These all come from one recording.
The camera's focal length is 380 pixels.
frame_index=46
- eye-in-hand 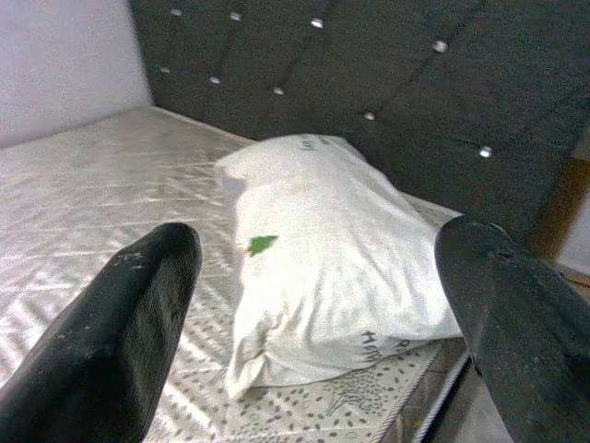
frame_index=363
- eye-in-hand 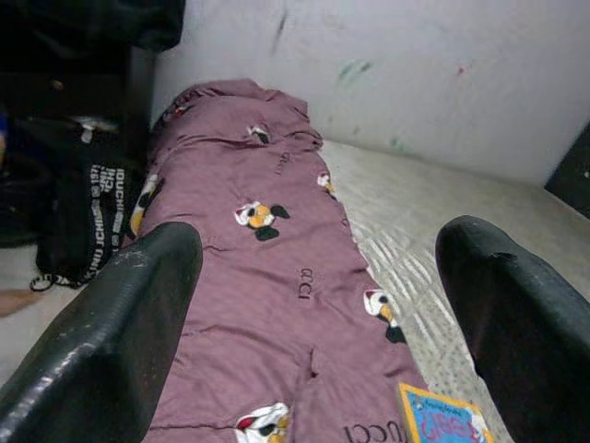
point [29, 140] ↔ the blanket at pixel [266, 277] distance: 757 mm
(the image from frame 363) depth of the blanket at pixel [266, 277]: 654 mm
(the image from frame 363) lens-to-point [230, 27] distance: 1201 mm
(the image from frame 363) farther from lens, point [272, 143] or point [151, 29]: point [272, 143]
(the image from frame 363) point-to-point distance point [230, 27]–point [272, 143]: 425 mm
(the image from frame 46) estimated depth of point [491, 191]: 776 mm
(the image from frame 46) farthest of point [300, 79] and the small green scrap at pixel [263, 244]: point [300, 79]
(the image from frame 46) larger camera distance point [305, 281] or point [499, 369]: point [305, 281]
